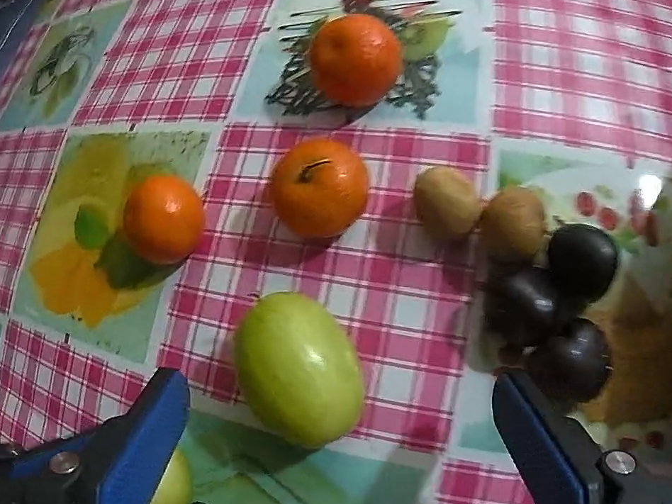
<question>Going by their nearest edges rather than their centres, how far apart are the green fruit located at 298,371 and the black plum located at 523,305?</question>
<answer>4 centimeters.</answer>
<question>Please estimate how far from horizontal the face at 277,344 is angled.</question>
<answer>7°.</answer>
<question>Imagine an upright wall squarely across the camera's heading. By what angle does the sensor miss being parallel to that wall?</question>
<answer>68°.</answer>
